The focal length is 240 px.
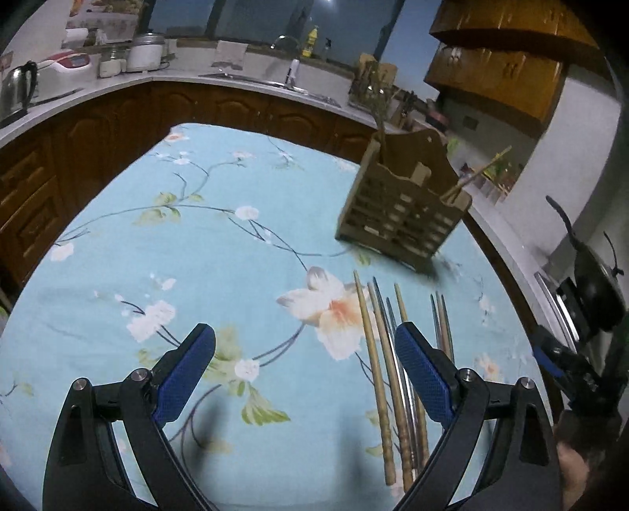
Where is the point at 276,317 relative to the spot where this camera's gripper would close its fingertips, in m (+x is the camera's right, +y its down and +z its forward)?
(-0.023, 0.018, 0.082)

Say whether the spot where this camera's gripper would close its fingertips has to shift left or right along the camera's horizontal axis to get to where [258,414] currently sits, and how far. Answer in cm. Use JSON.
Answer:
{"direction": "left", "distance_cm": 3.2}

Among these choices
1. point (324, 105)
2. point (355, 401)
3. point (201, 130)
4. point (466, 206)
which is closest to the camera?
point (355, 401)

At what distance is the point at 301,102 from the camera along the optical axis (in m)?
1.062

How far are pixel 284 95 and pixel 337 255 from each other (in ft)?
3.623

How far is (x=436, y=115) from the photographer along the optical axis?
4.389ft

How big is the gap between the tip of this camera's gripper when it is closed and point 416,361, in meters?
0.065

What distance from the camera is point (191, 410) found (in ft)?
0.434

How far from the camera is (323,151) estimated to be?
125.3 centimetres

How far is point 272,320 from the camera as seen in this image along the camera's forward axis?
0.684 ft

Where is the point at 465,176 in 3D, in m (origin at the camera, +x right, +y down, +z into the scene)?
(0.905, -0.453, 1.071)

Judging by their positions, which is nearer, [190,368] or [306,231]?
[190,368]

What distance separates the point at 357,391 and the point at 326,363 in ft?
0.122

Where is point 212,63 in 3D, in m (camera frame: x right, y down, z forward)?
(-0.666, -1.422, 1.253)

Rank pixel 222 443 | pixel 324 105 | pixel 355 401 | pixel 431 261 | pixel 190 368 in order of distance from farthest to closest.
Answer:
pixel 324 105, pixel 431 261, pixel 355 401, pixel 222 443, pixel 190 368

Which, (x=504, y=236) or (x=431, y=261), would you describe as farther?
(x=504, y=236)

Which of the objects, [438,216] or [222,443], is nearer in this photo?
[222,443]

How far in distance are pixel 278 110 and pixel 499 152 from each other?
4.298 ft

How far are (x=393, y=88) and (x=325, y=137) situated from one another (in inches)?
29.85

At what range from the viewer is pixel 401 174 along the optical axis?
0.997 ft

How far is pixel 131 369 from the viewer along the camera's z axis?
0.436 feet

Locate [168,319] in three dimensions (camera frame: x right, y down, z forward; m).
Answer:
(-0.111, 0.051, 0.174)

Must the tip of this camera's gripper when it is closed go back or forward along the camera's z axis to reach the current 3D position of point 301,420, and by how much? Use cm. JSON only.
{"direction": "forward", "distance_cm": 2.2}

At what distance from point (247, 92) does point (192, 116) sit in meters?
0.341

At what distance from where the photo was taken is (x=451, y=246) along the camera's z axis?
1.462 feet

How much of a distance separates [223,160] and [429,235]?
14.04 inches

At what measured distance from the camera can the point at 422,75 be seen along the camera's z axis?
1.382 metres
